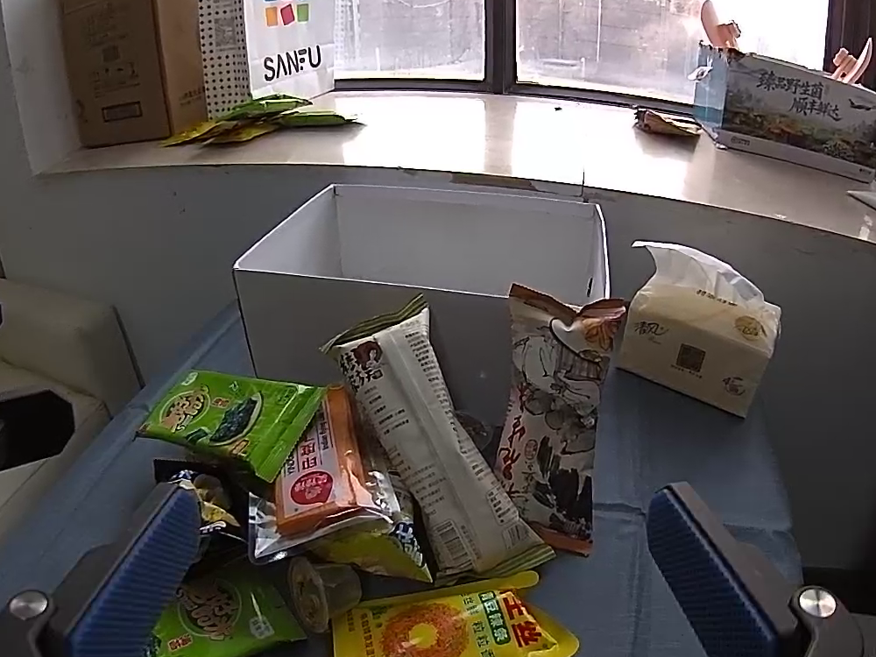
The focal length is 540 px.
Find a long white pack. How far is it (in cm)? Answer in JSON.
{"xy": [437, 440], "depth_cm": 31.2}
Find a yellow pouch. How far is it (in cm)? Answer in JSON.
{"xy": [446, 641], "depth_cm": 25.8}
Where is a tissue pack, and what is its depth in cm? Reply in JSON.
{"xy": [700, 335], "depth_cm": 41.1}
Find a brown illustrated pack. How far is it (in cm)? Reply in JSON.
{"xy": [551, 422], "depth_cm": 32.8}
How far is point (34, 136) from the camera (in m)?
0.751
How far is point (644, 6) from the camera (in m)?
0.848
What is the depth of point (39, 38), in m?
0.685
